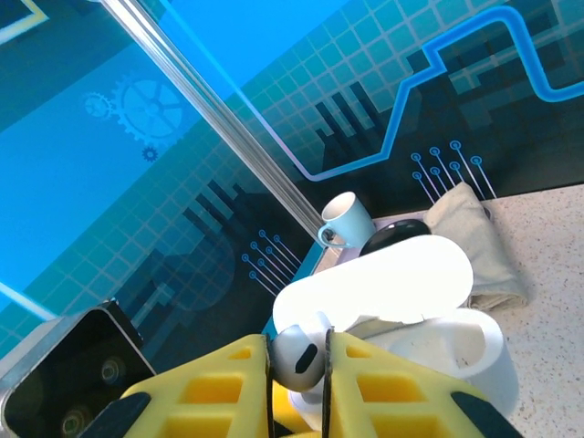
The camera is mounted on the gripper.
1. Where in the image do you see the smooth white earbud, and how far from the camera (in mm)?
(298, 358), 83 mm
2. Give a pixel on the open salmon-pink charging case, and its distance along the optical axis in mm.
Not found
3. How much distance separates the camera from pixel (530, 360)?
About 402 mm
4. Of pixel (44, 290) and pixel (180, 343), which is a longer way from the camera?
Pixel (180, 343)
